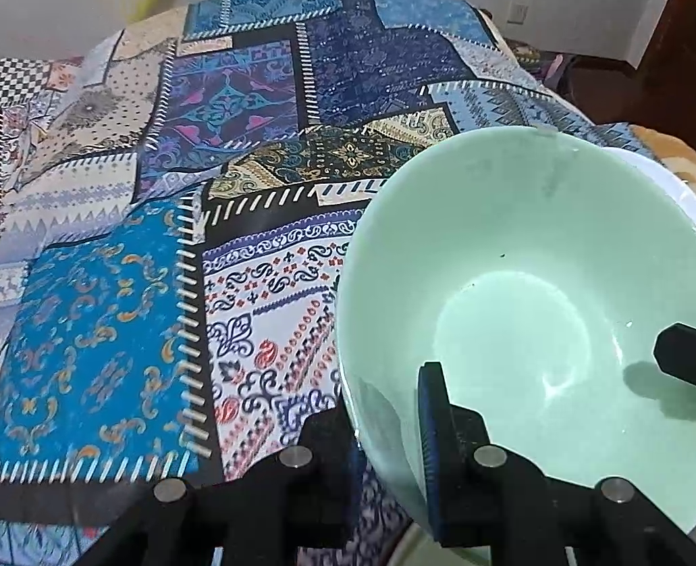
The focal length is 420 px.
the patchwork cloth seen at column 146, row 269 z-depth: 26.9 centimeters
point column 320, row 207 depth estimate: 27.6 centimeters
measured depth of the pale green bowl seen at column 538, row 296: 15.8 centimeters
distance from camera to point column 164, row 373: 23.0 centimeters
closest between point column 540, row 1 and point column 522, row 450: point column 522, row 450
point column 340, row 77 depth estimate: 48.6 centimeters
